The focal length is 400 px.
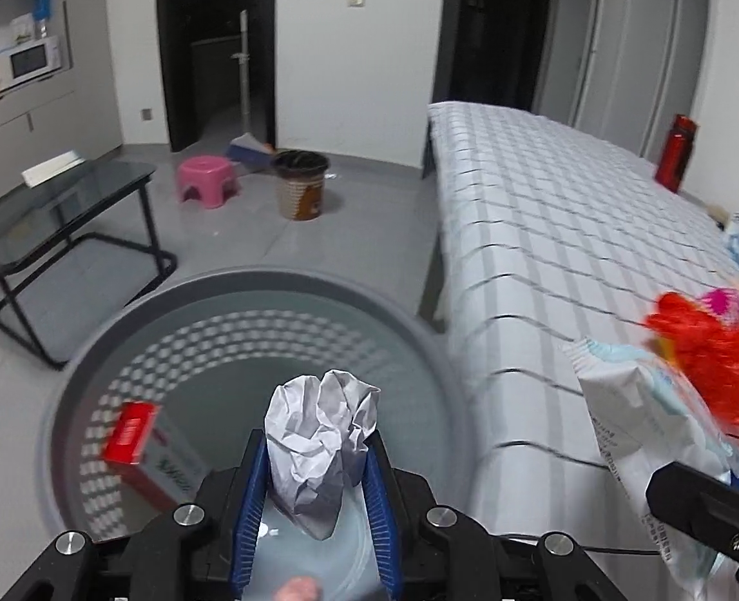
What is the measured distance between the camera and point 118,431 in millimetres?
228

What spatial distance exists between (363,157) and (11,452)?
2.329 m

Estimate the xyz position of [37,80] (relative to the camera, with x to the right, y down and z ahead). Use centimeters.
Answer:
(-186.1, -140.4, 143.9)

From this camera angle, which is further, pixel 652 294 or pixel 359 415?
pixel 652 294

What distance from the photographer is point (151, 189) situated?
1.974m

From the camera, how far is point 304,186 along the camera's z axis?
1683mm

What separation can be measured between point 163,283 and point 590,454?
59.66 inches

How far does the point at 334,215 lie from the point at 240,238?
47.5 centimetres

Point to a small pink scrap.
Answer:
(297, 592)

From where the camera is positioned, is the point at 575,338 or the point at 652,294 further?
the point at 652,294

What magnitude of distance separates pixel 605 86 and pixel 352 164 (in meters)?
1.638

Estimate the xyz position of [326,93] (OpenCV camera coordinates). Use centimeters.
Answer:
(-21.6, -123.3, 211.1)

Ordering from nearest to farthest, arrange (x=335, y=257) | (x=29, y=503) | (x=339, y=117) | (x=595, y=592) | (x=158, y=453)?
(x=595, y=592), (x=158, y=453), (x=29, y=503), (x=335, y=257), (x=339, y=117)

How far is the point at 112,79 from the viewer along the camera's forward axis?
208.0 centimetres

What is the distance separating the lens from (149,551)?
56 millimetres

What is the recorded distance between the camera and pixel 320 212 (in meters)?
1.873

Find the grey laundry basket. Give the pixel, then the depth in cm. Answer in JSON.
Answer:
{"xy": [83, 375], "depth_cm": 21.2}

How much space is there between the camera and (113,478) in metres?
0.217

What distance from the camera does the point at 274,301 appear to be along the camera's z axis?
1.024 ft

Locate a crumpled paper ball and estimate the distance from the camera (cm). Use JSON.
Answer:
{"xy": [321, 443], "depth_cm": 10.1}
